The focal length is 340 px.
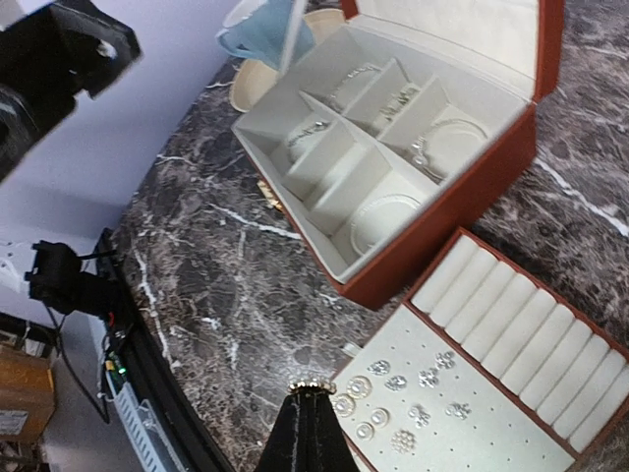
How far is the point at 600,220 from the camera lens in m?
0.166

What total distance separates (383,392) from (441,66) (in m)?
0.239

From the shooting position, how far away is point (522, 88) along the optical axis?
169 mm

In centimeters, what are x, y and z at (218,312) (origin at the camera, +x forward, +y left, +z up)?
(33.2, 8.9, -7.7)

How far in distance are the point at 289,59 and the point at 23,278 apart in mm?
418

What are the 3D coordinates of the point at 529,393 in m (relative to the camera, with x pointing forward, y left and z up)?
(0.144, -0.123, -0.086)

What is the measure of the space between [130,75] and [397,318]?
24.43 inches

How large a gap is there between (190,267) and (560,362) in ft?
1.231

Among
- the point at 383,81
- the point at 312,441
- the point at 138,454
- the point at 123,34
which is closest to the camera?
the point at 312,441

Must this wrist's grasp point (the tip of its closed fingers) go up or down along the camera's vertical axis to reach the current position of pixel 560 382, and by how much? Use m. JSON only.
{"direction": "down", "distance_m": 0.027}

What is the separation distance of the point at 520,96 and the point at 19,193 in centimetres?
73.9

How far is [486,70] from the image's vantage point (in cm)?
19.0

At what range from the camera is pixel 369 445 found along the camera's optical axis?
181mm

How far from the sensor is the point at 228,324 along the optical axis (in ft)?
1.044

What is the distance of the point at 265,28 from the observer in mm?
338

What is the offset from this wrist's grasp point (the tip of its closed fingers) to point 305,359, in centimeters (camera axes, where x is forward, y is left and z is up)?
(16.4, 0.1, -4.6)

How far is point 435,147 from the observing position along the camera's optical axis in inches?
9.98

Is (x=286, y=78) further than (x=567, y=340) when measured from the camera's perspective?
Yes

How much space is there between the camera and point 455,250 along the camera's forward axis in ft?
0.661

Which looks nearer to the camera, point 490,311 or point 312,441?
point 312,441

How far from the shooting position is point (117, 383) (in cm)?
39.9

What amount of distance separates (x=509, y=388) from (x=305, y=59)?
33.4cm

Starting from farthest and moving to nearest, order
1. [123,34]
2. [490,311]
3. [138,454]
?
[138,454] > [490,311] > [123,34]

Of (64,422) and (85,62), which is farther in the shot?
(64,422)

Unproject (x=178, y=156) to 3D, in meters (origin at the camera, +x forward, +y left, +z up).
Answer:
(0.530, 0.213, 0.134)

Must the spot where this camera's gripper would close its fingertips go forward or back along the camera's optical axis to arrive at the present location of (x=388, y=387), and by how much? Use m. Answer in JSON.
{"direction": "forward", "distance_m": 0.095}

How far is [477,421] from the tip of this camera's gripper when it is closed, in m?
0.124
